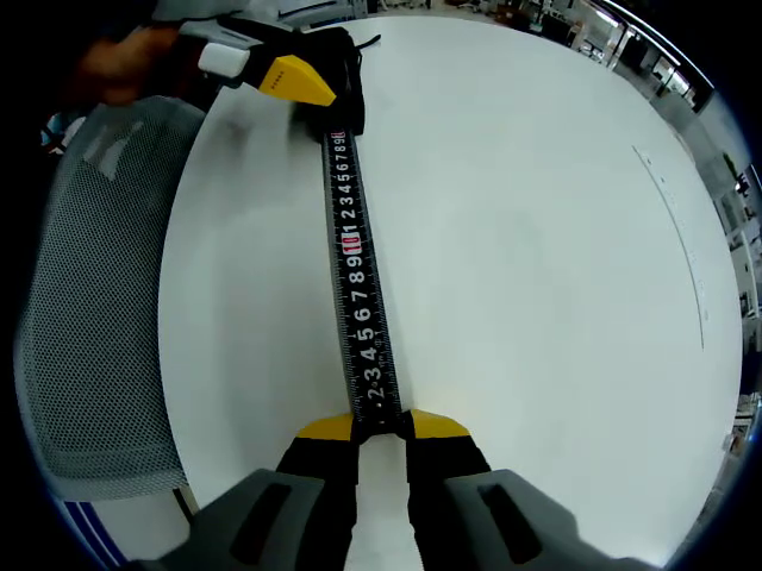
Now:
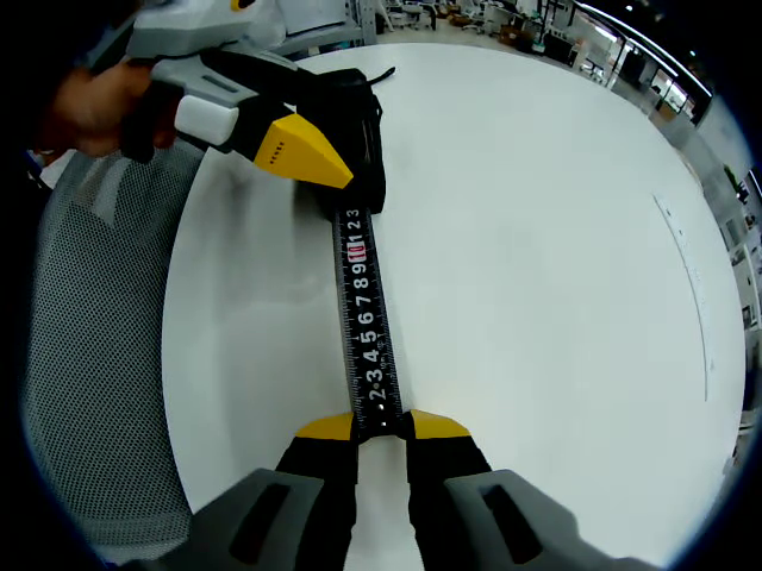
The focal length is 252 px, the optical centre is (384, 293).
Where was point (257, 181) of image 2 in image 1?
[255, 125]
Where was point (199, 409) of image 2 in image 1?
[189, 314]
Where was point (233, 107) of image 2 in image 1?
[246, 50]
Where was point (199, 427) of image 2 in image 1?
[187, 333]
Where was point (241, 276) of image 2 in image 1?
[239, 192]
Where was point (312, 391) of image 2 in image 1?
[295, 273]
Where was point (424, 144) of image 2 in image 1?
[402, 88]
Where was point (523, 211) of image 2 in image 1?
[490, 134]
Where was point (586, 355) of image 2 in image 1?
[562, 253]
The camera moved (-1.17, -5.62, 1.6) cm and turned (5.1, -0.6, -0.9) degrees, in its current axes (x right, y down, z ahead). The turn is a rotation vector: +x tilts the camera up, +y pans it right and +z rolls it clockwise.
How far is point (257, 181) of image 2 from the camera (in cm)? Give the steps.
In image 1: (255, 125)
Lens distortion: too large to triangulate
Estimated depth ≈ 18.7 cm
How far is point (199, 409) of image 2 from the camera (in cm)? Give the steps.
In image 1: (189, 314)
Lens distortion: too large to triangulate
Estimated depth ≈ 12.9 cm
